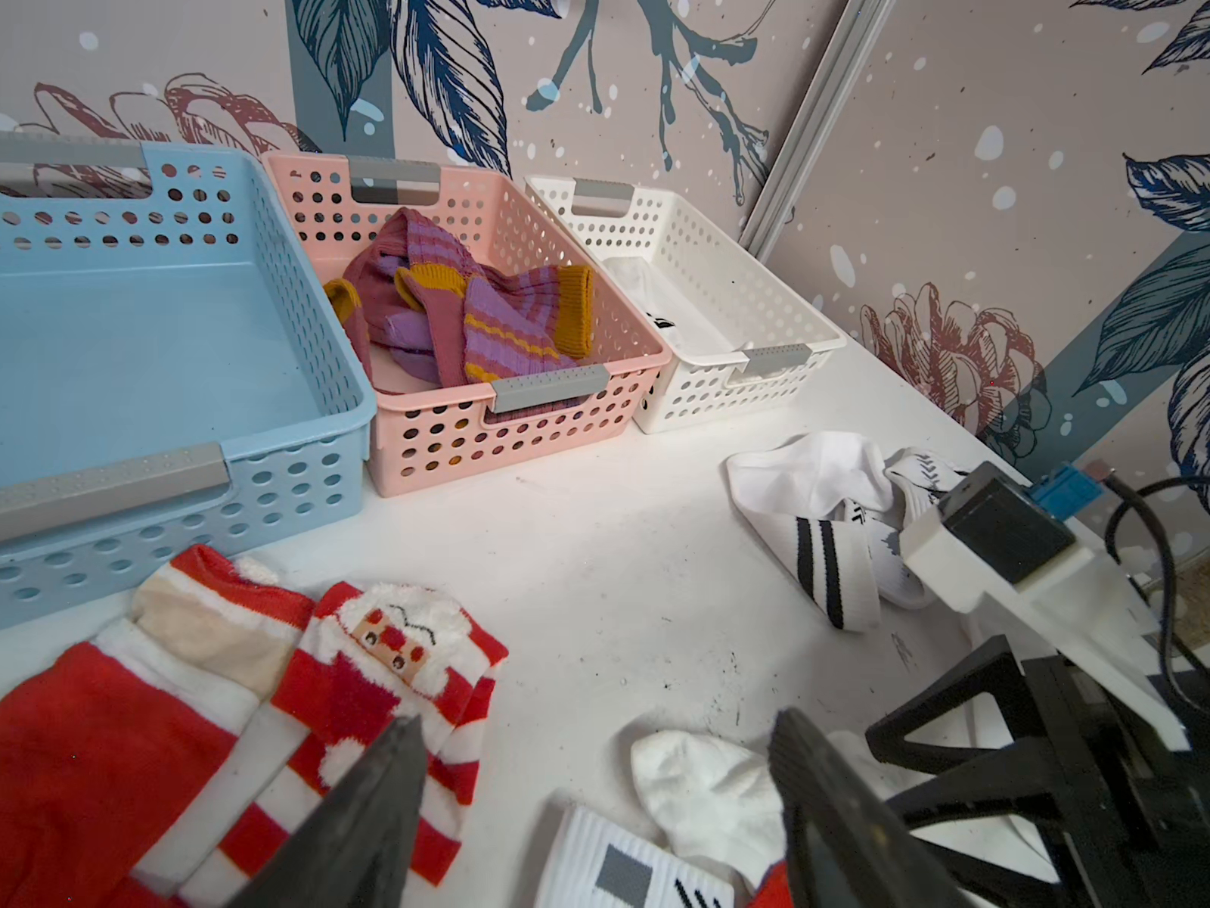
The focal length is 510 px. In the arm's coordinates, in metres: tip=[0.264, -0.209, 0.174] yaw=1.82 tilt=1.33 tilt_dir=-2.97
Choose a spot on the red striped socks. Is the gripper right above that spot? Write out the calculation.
Red striped socks: pixel (354, 694)
Spot straight below the gripper: (475, 906)
Gap right in the picture: about -0.064 m
Gap up in the picture: about 0.058 m
Picture right, in the arm's axes = (cos(yaw), sin(yaw)) = (cos(1.82), sin(1.82)) = (-0.247, 0.969)
Picture up, in the arm's axes = (-sin(yaw), cos(yaw)) = (-0.969, -0.247)
Move = gap right * picture right + gap up * picture up = -0.064 * (-0.247, 0.969) + 0.058 * (-0.969, -0.247) = (-0.040, -0.076) m
Goal = tip + move = (0.264, -0.209) + (-0.040, -0.076) = (0.224, -0.285) m
Distance to move = sqrt((-0.040)^2 + (-0.076)^2) = 0.086 m
Lined up (within 0.02 m)? 0.086 >= 0.02, so no
